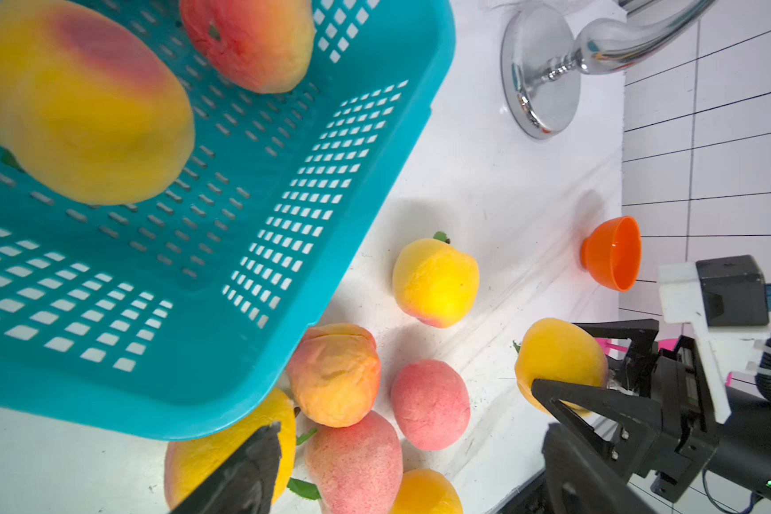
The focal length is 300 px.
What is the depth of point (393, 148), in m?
0.17
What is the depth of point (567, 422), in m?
0.23
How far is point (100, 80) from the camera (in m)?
0.12
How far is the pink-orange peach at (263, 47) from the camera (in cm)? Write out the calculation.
True span ≈ 6.7 cm
Edge pixels: (194, 47), (312, 47)
Span in the image = 312 - 194 = 118 px
Depth = focal length × true span / span in the image = 300 × 6.7 / 118 = 17.0 cm
